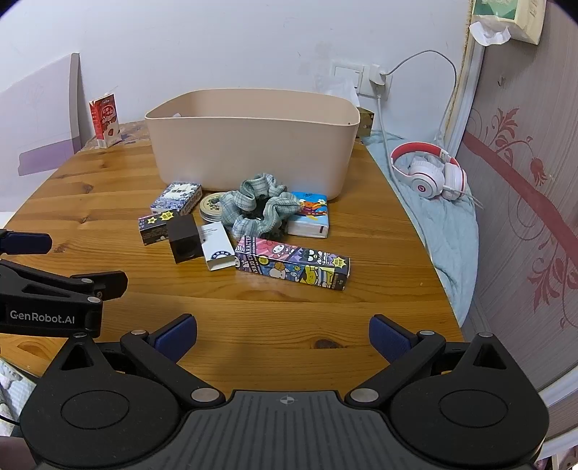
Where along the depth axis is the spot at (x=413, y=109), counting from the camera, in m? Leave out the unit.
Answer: 0.670
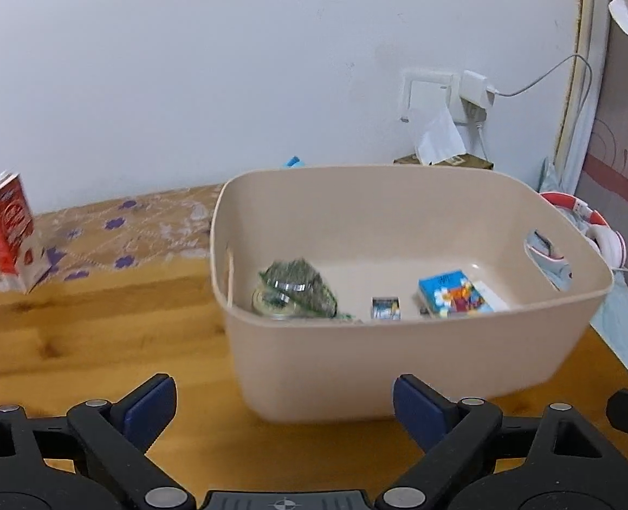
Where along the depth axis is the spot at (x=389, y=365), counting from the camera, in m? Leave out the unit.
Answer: 0.233
